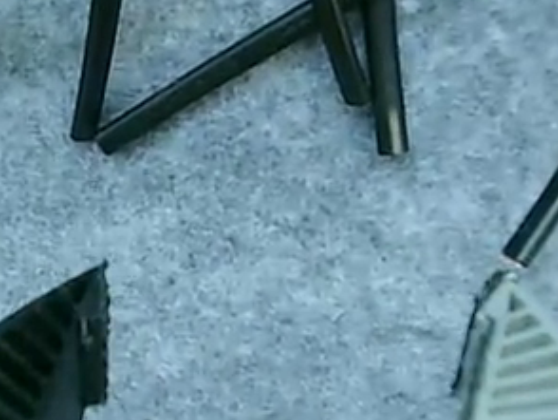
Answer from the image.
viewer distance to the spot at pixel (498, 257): 6.6 in.
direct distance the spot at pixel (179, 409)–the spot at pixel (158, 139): 2.3 in.
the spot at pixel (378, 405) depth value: 7.1 in.
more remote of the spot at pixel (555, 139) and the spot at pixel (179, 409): The spot at pixel (179, 409).
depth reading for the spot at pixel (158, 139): 6.7 in.
